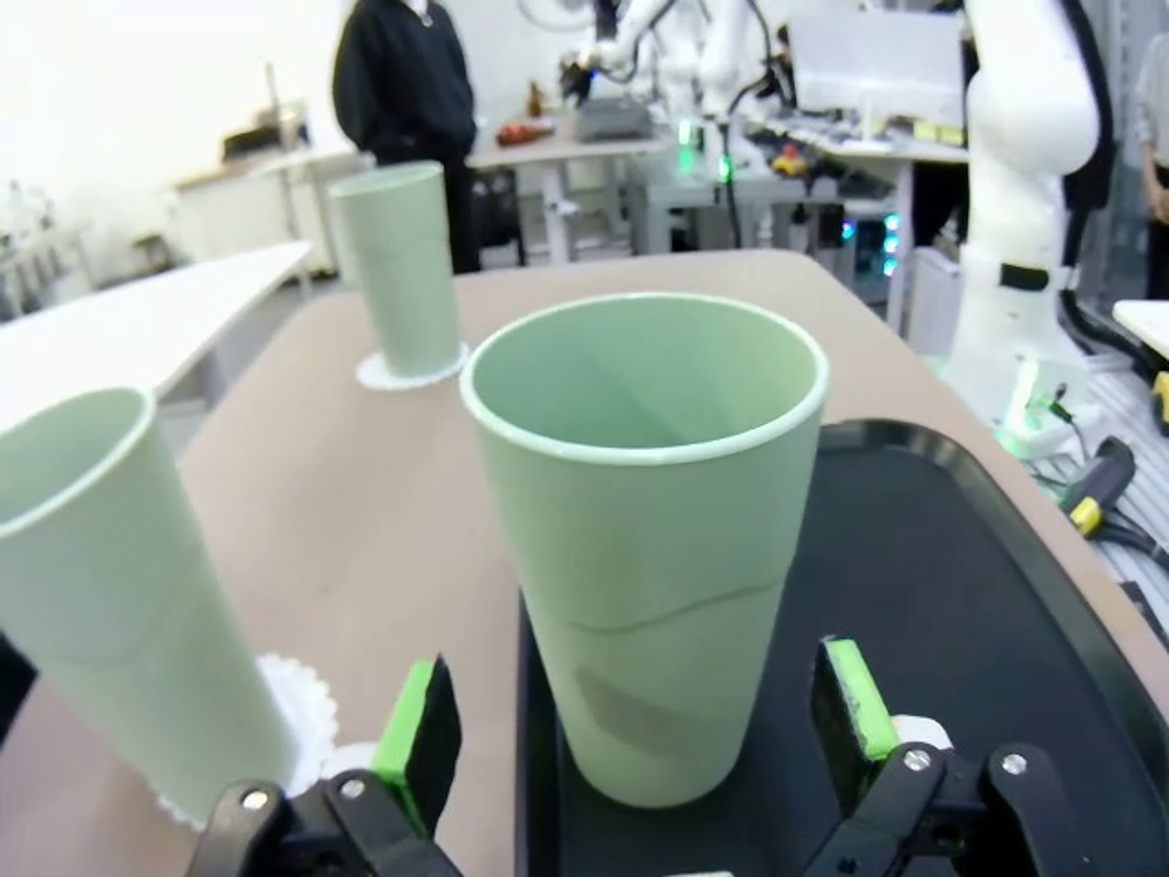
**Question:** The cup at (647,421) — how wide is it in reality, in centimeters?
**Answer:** 7.2 cm, roughly.

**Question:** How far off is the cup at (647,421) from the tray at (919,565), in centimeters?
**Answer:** I get 18.7 cm.

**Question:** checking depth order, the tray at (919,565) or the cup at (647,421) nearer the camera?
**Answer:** The cup is in front.

